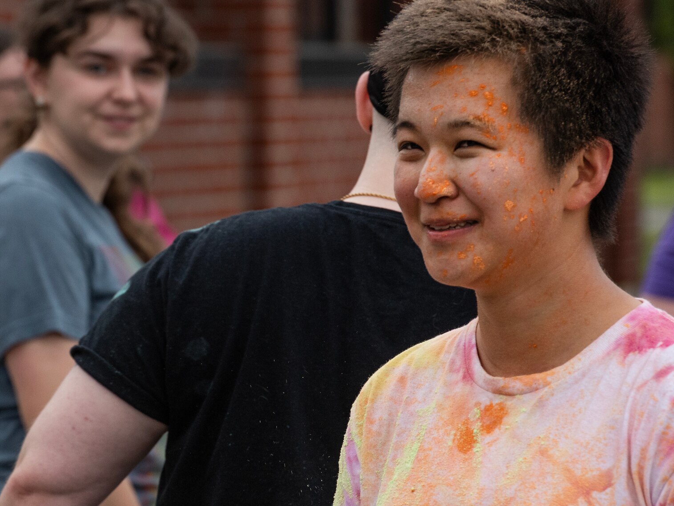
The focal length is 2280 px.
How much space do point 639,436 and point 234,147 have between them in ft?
38.3

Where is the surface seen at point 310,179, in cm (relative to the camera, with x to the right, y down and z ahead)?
(-18, -50, 1544)

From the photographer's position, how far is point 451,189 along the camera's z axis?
2720mm

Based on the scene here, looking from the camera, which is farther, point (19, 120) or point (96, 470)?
point (19, 120)

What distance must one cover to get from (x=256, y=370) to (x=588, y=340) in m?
1.09

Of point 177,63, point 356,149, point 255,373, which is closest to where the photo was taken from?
point 255,373

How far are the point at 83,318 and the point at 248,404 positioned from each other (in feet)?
4.91

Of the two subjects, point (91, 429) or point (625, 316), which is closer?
point (625, 316)

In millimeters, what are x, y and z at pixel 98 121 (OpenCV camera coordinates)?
(-612, -339, 5850)

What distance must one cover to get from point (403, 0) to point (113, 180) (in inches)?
402

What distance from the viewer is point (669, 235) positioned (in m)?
6.90

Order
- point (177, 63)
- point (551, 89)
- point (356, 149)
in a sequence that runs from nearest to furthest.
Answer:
point (551, 89) < point (177, 63) < point (356, 149)

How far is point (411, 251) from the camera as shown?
12.3 ft

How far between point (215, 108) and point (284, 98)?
902mm

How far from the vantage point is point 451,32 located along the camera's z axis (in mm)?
2725

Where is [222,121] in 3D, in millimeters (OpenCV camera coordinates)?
(-697, -803, 13882)

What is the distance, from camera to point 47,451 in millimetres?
3818

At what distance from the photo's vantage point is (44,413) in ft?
12.7

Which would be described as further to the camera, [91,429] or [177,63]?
[177,63]

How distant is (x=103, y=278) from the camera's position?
534 cm

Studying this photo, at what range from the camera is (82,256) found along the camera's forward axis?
531 centimetres

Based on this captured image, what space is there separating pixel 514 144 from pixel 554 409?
1.05 ft

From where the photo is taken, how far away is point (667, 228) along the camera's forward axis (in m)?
7.23
